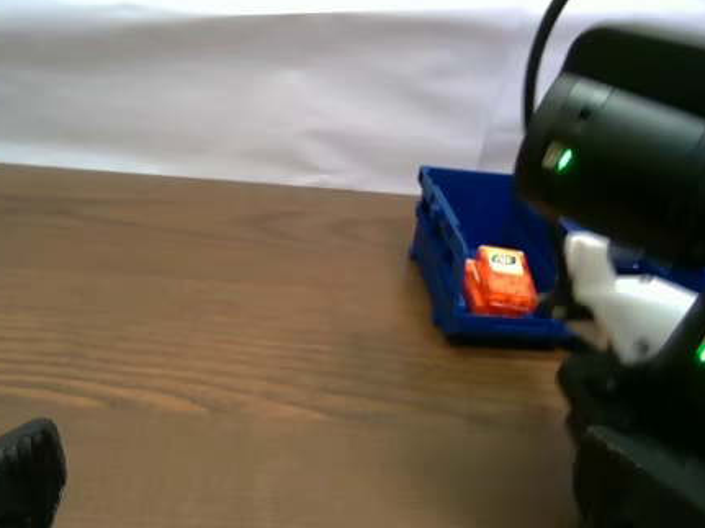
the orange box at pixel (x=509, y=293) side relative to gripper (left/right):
right
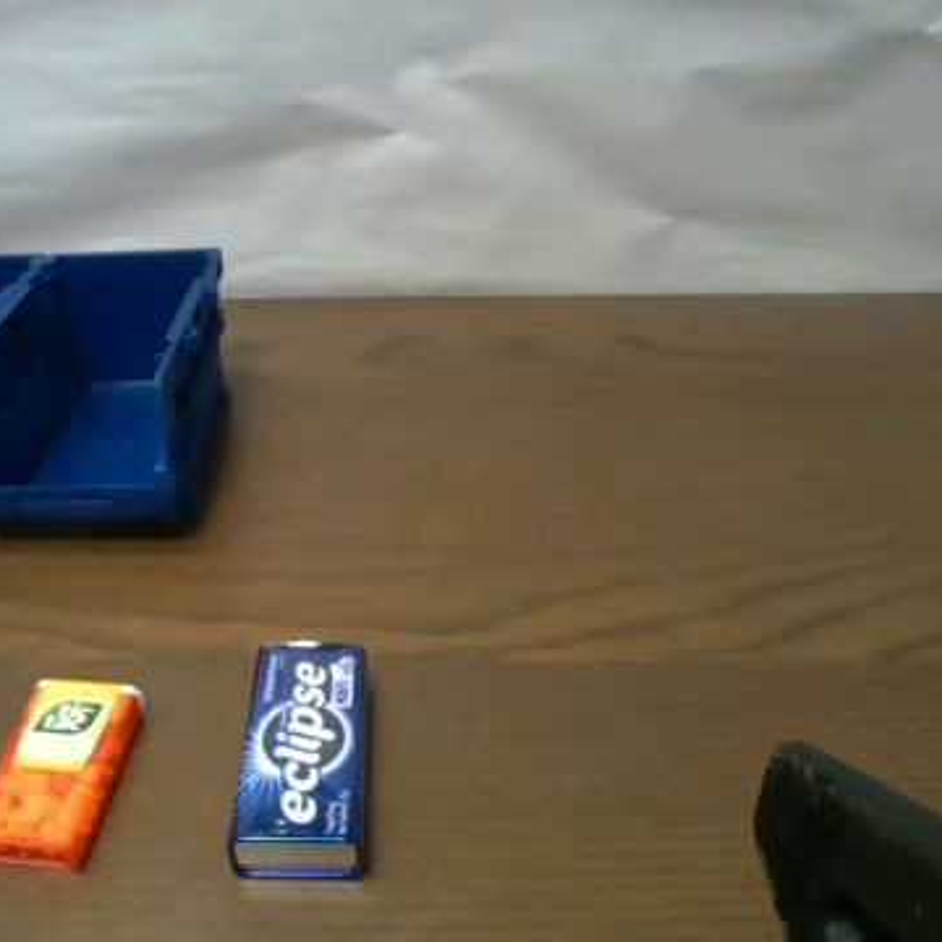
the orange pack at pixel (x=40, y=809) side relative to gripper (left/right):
left
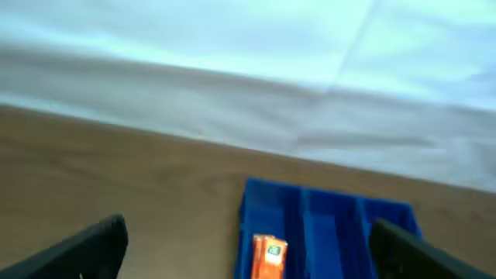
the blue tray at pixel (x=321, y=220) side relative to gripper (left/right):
right
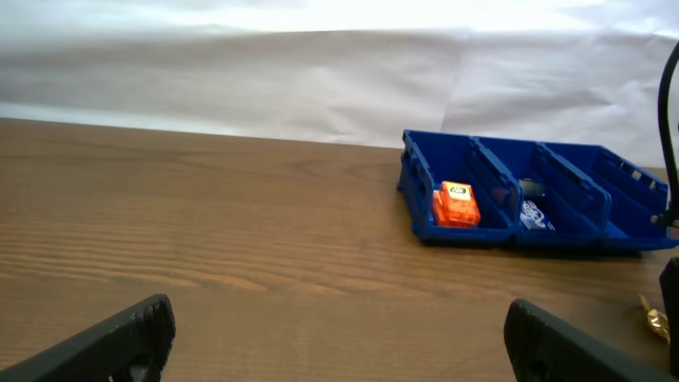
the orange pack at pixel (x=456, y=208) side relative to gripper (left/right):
right
